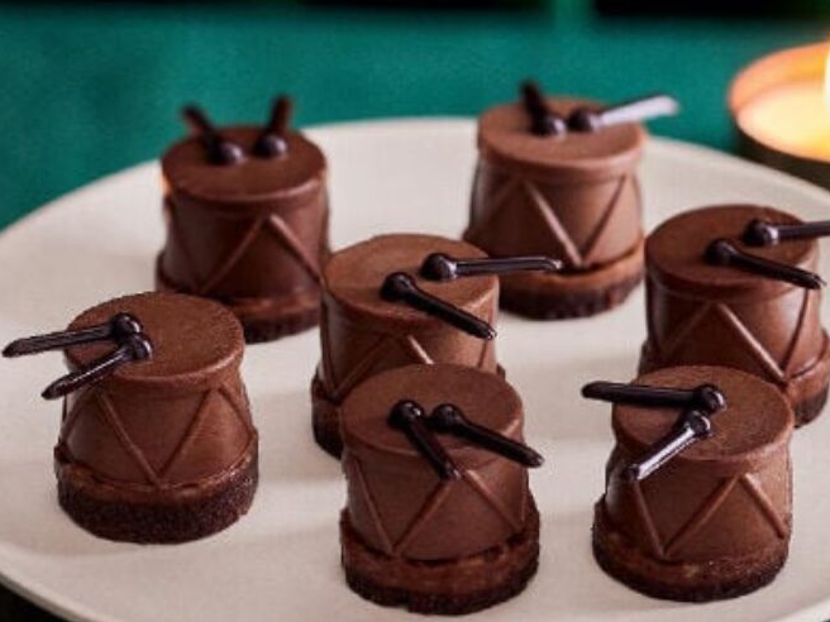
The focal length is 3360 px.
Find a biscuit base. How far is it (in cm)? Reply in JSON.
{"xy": [156, 503], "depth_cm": 70.9}
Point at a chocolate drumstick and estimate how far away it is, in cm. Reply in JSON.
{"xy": [482, 266], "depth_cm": 73.8}
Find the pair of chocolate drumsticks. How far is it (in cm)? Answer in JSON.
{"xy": [232, 148], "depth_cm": 78.4}
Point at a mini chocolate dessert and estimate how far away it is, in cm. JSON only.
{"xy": [153, 420], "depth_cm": 70.4}
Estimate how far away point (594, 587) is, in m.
0.700
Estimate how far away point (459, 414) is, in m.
0.676
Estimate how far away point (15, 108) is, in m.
0.923
